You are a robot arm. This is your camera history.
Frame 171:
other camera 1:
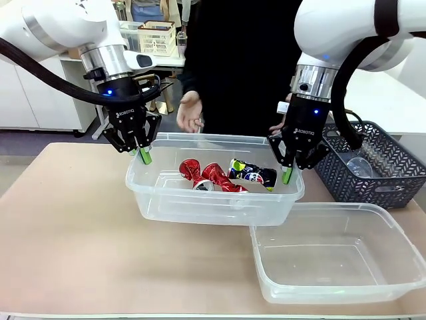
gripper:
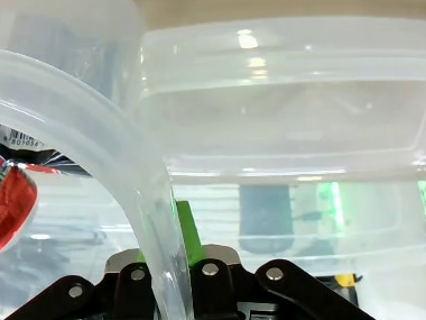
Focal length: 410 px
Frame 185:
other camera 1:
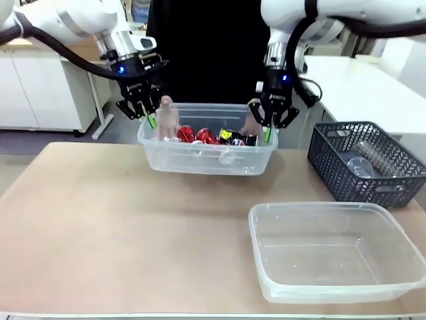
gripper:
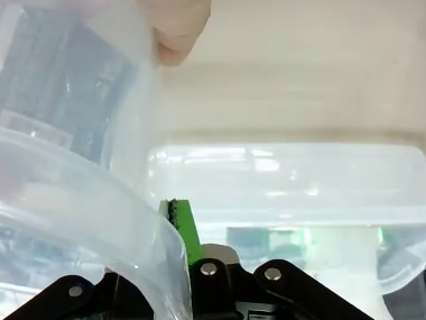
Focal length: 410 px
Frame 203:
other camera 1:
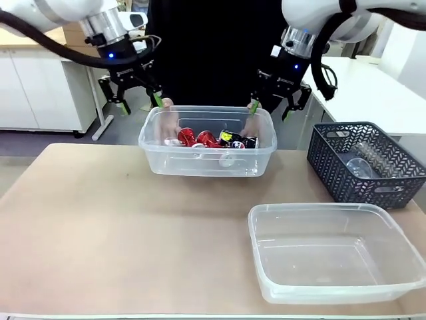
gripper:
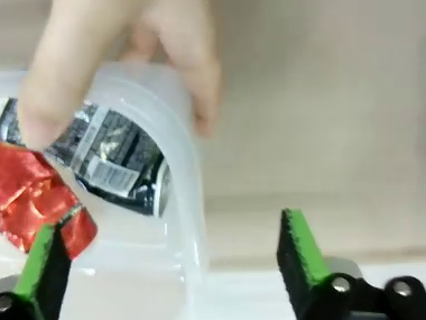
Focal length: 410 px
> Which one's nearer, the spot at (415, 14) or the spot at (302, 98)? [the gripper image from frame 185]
The spot at (415, 14) is closer to the camera.
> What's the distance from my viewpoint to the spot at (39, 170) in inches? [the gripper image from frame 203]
Maybe 10.0 inches.
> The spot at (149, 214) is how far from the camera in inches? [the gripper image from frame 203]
Estimated at 8.7 inches.
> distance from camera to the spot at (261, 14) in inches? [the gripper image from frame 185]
The depth is 11.0 inches.
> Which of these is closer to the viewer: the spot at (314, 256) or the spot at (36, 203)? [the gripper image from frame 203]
the spot at (314, 256)
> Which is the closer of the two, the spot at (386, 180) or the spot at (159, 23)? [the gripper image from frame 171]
It's the spot at (159, 23).
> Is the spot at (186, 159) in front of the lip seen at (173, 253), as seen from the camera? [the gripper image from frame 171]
No.
